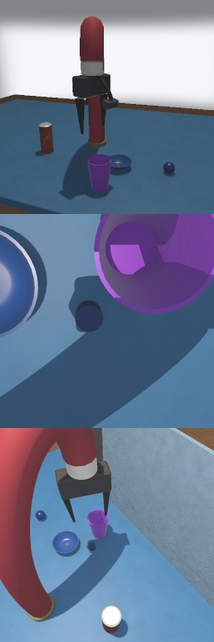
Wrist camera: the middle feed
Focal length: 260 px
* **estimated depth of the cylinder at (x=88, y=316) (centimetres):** 25.2
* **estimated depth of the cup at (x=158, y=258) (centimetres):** 25.2
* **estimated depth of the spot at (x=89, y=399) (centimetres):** 30.3
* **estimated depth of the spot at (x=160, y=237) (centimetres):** 24.4
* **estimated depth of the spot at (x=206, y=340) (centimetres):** 29.5
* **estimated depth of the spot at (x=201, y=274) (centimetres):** 17.8
